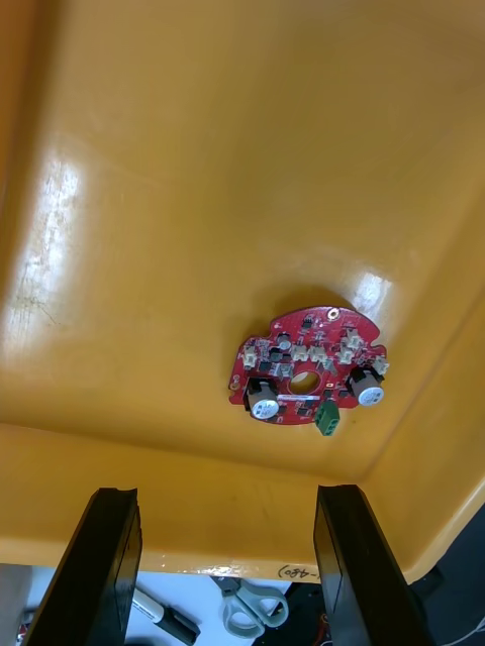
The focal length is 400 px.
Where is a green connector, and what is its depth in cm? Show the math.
Position in the image: (327, 416)
Endpoints: (327, 400), (327, 435)
Size in pixels = 435 - 400 = 35 px
Real size ≈ 2.2 cm
Depth = focal length · real size / size in pixels = 400 · 2.2 / 35 = 25.1 cm
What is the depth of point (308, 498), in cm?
26.6
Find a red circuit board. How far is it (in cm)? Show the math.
Position in the image: (330, 330)
Endpoints: (231, 391), (372, 342)
Size in pixels = √((372 - 231)² + (391 - 342)²) = 149 px
Real size ≈ 8.6 cm
Depth = focal length · real size / size in pixels = 400 · 8.6 / 149 = 23.1 cm
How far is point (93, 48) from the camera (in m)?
0.157
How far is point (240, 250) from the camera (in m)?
0.204
